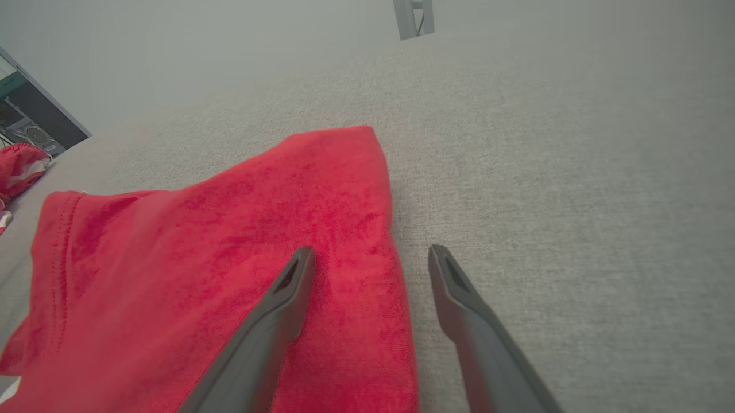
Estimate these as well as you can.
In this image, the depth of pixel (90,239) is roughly 14.6 cm.
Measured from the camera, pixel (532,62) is 19.6 cm away.
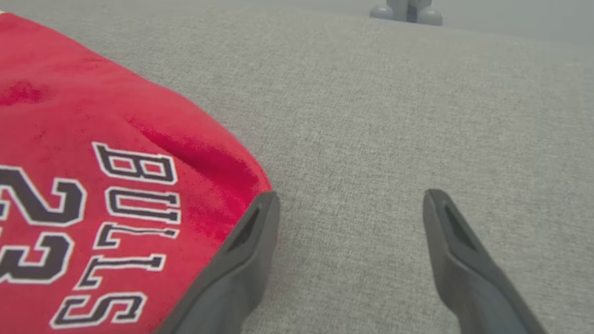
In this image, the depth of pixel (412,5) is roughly 55.3 cm.
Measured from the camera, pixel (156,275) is 11.2 cm away.
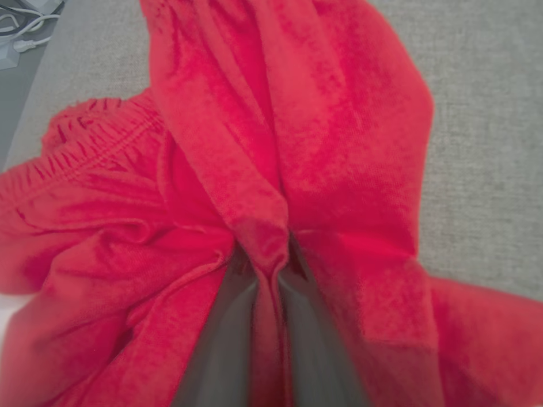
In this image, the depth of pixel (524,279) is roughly 9.2 cm.
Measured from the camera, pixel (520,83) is 11.0 cm away.
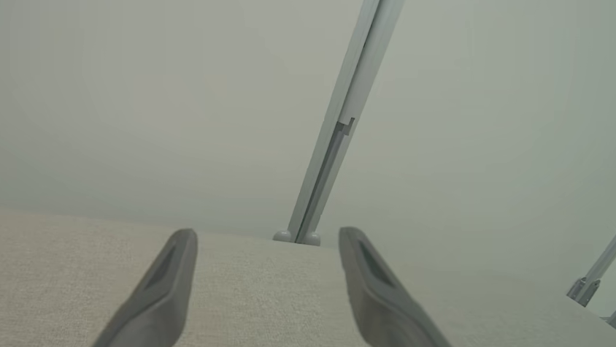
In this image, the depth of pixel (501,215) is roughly 94.2 cm.
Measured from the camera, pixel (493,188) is 90.1 cm away.
